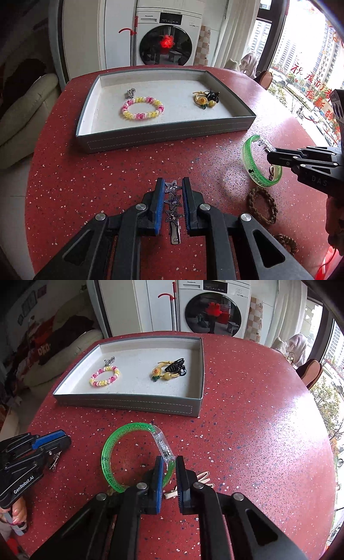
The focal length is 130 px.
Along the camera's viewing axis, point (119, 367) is 254 mm out.
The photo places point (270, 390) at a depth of 200 mm.
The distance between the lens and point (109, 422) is 184 mm.
